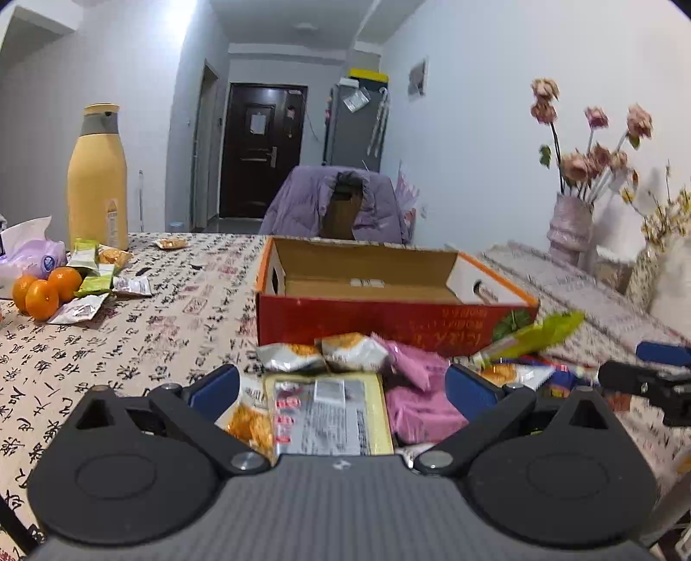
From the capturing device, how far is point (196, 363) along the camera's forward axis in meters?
0.280

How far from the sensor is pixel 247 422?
0.202 metres

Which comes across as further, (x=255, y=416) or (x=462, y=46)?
(x=462, y=46)

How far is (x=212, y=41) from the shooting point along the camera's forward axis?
8.683 ft

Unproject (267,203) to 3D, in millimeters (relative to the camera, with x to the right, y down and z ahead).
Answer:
(-1129, -1263, 4656)

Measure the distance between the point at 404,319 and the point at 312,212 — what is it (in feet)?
3.410

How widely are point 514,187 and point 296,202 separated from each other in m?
0.920

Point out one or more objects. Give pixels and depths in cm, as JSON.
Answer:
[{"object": "tabletop", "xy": [143, 328], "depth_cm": 31.7}, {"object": "box", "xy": [389, 315], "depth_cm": 30.6}, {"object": "yellow bottle", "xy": [98, 177], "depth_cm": 44.8}, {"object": "silver-backed packet", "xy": [328, 414], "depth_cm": 19.7}]

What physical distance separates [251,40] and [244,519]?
4.961 meters

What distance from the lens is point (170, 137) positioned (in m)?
2.277

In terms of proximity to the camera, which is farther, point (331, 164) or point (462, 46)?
point (331, 164)

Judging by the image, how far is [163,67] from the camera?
1.943 m

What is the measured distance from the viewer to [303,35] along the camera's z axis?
3203mm

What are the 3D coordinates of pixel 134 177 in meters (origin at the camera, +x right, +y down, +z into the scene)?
(-1.796, -0.959, 2.253)

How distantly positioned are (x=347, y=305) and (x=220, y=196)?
474.9 centimetres

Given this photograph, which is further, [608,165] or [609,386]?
[608,165]

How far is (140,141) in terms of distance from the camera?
84.60 inches

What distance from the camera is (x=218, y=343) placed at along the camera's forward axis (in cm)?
31.7
